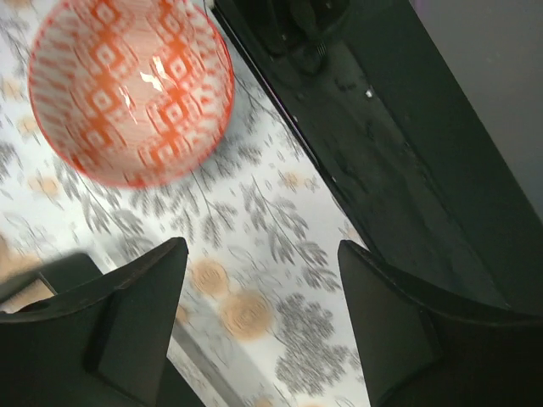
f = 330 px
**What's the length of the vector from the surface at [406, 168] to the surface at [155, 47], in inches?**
Estimated: 7.9in.

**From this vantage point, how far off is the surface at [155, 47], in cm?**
Around 22.3cm.

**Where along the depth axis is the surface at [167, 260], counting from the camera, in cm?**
Approximately 12.5cm.

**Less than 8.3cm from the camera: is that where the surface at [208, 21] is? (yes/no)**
No

